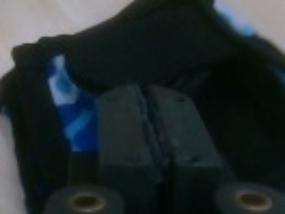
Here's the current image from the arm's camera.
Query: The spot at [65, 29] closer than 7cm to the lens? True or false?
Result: false
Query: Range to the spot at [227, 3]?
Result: 18.8cm
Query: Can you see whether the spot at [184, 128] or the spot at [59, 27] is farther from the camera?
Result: the spot at [59, 27]
